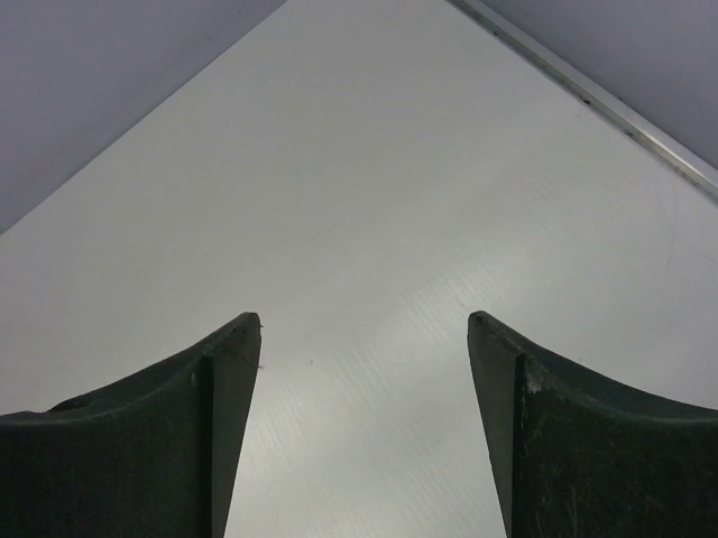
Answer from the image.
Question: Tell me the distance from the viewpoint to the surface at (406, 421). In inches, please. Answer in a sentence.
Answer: The surface at (406, 421) lies at roughly 12.0 in from the camera.

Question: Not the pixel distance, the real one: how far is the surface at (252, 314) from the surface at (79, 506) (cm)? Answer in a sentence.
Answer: The actual distance between the surface at (252, 314) and the surface at (79, 506) is close to 8.4 cm.

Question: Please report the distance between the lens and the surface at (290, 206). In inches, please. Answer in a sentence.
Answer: The surface at (290, 206) appears at a camera distance of 16.2 in.

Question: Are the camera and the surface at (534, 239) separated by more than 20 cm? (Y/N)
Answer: Y

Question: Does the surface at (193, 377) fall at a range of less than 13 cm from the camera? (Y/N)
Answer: Y

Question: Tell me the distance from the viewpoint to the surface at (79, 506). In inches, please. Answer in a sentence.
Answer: Seen from the camera, the surface at (79, 506) lies at a depth of 2.4 in.

